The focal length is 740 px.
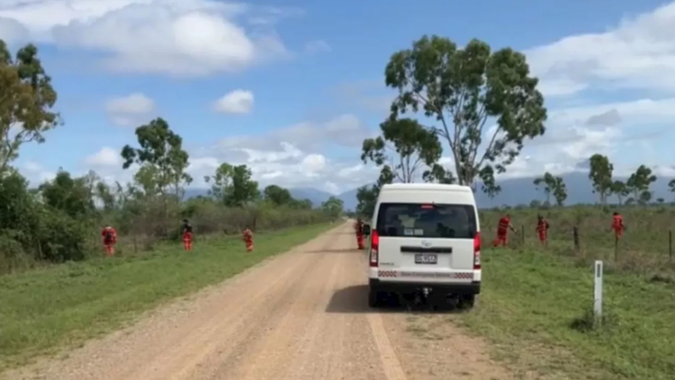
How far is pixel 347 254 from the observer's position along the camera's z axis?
30172 mm

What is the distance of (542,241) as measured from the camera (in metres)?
31.2

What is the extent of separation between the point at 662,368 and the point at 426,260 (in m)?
5.32

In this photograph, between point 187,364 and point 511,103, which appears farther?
point 511,103

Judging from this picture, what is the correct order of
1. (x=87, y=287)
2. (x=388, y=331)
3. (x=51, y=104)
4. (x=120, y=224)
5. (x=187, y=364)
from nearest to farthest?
1. (x=187, y=364)
2. (x=388, y=331)
3. (x=87, y=287)
4. (x=51, y=104)
5. (x=120, y=224)

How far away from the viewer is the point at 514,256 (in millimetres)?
26817

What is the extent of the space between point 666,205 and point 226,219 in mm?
40057

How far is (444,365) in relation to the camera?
8.48m

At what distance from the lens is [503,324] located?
11353 millimetres

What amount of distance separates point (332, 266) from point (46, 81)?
2077cm

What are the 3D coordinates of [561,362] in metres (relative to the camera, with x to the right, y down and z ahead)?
(2.55, 1.96, 8.45)

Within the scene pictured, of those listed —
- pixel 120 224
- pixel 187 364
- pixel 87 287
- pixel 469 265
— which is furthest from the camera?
pixel 120 224

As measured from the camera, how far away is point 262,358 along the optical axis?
888 cm

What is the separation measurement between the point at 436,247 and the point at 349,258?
48.8 feet

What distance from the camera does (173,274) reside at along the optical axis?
2157 cm

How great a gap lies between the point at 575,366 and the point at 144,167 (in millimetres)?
53160

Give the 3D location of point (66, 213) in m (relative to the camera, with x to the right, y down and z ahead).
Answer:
(-15.09, 1.33, 41.36)

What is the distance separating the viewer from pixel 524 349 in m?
9.33

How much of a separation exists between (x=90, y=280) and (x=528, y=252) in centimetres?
1541

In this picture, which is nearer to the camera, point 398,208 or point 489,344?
point 489,344

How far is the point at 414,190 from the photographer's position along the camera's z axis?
1345 centimetres

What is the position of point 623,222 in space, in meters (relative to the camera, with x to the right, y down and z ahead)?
(14.38, 1.62, 37.29)
